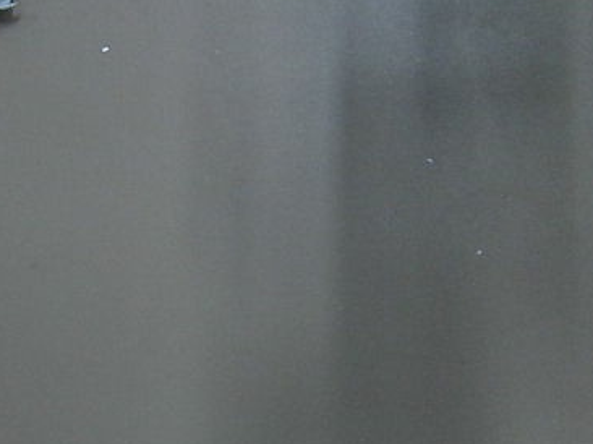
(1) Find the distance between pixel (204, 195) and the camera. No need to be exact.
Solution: Approximately 38 cm.
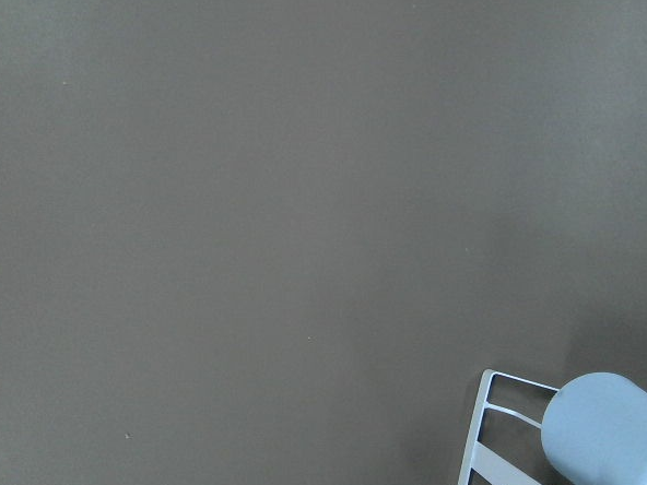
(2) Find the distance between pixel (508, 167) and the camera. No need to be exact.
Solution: Approximately 43 cm.
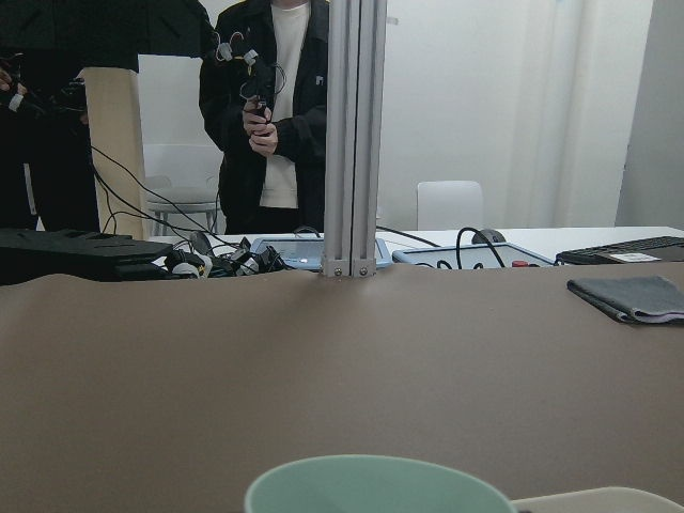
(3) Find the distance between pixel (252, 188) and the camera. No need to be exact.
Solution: Approximately 153 cm.
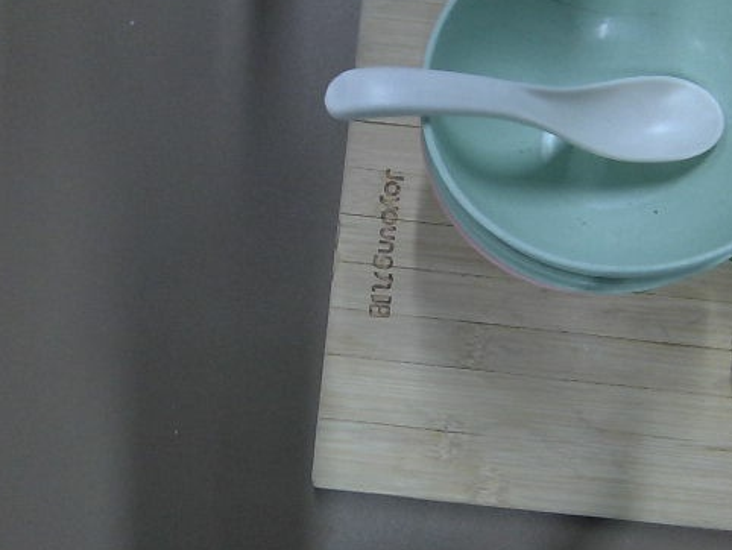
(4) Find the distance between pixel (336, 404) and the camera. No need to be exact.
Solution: Approximately 33 cm.
